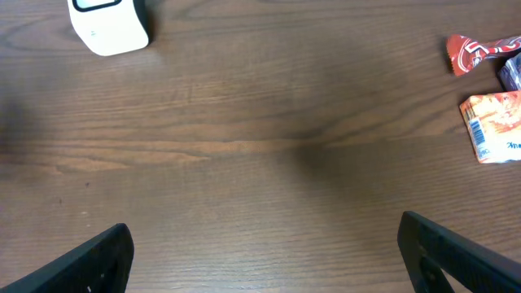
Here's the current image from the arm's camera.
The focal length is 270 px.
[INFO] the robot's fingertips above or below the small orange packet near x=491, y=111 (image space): below
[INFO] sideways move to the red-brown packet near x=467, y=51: 242mm to the right
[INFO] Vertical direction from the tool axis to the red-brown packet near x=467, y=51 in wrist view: up
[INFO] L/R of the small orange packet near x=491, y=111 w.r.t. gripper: right
